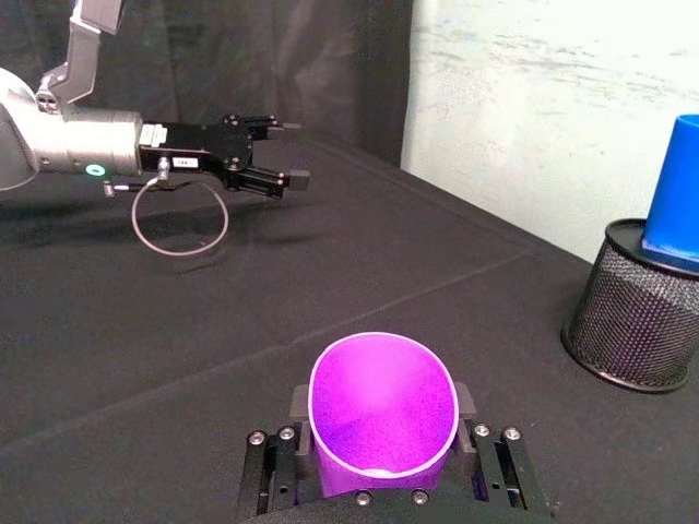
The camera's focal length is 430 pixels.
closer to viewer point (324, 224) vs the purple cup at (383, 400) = The purple cup at (383, 400).
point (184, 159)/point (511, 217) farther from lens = Point (511, 217).
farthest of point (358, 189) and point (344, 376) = Point (358, 189).
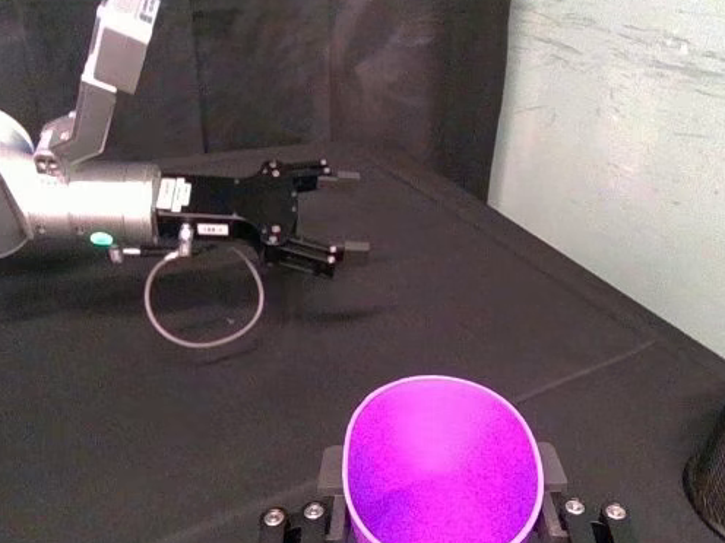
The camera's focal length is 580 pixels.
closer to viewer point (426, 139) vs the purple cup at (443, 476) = The purple cup at (443, 476).
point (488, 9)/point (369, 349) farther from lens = Point (488, 9).
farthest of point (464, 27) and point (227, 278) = Point (464, 27).
